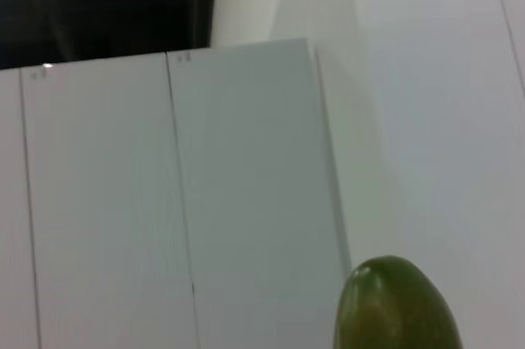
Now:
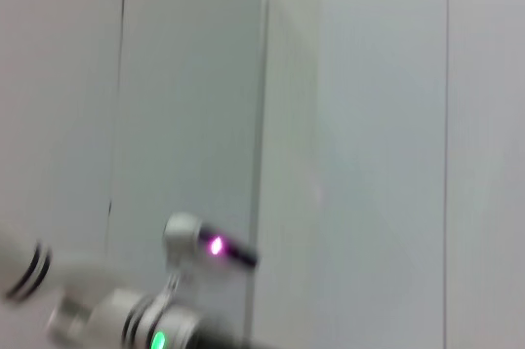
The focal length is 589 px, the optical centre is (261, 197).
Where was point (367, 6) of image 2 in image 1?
[412, 35]
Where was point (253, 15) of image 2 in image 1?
[301, 72]
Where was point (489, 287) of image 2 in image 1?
out of view
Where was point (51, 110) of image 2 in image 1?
[117, 220]
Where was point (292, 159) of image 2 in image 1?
[373, 219]
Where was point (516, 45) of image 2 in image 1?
out of view
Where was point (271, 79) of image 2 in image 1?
[334, 134]
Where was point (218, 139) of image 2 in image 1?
[292, 211]
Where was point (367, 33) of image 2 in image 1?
[419, 65]
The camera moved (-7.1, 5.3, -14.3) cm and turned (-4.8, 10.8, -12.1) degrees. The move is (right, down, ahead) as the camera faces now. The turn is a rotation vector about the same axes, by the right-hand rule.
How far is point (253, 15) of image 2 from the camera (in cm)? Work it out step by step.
In image 1: (301, 72)
Lens distortion: small
Corrected for the turn = (301, 72) rotated by (4.8, -10.8, 12.1) degrees = (221, 19)
Shift in x = 221 - 253 = -32 px
Pixels from centre = 221 - 261 = -40 px
Depth = (focal length * move right - pixels from centre * move ahead) / shift = (589 * (-7.1) - (-40) * (-14.3)) / (-32) = (-4181.9 - 572) / (-32) = -4753.9 / (-32) = 148.6 cm
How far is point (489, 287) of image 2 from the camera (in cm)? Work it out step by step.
In image 1: out of view, so can't triangulate
Depth ~ 69.2 cm
